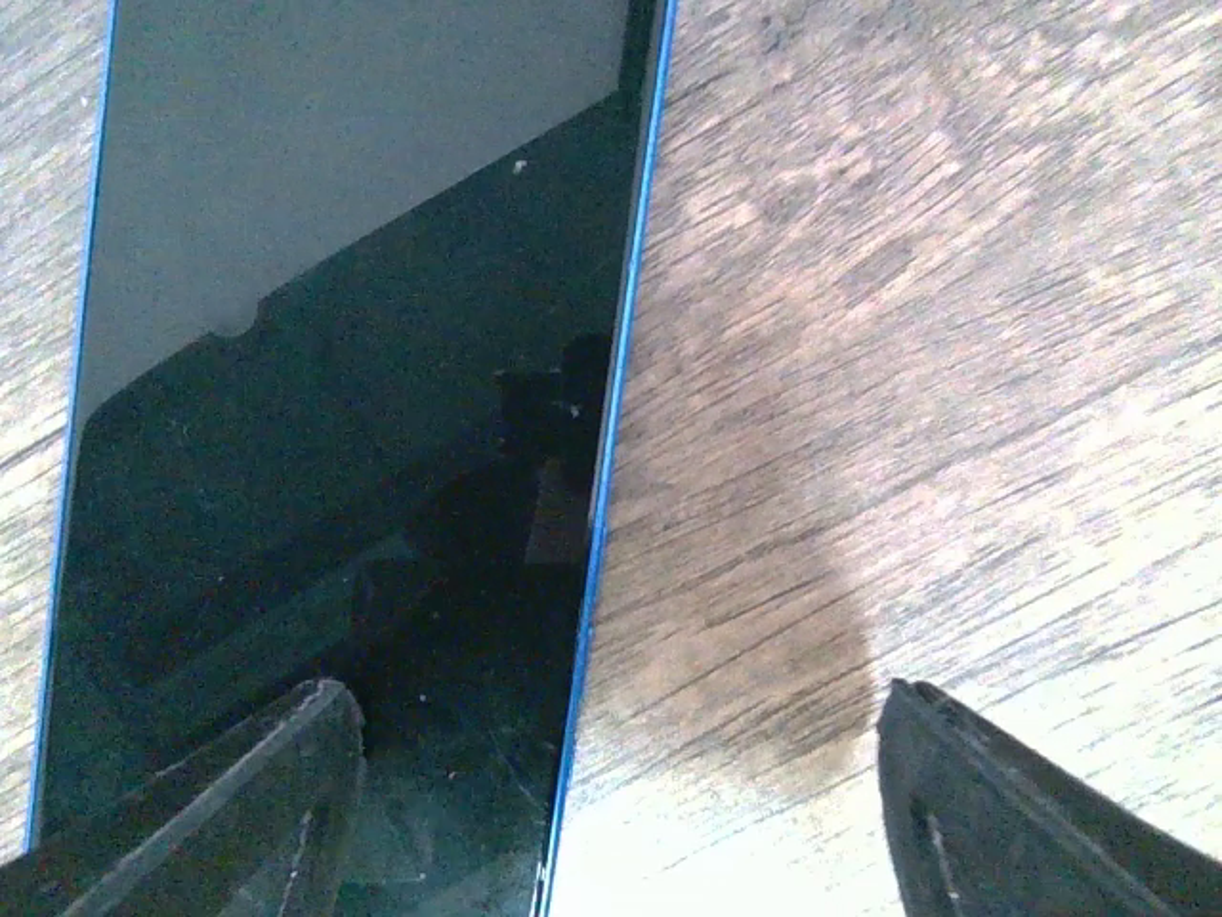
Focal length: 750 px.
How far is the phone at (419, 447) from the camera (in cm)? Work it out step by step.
Physical size: about 7.2 cm
Opposite edges: (71, 410), (610, 468)
Size in pixels = sqrt((610 - 71)^2 + (468 - 410)^2) = 542 px
Distance from the camera = focal length * physical size / size in pixels = 750 * 7.2 / 542 = 10.0 cm
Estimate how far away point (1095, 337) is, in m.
0.100
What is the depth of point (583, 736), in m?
0.107
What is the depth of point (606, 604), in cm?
10.6
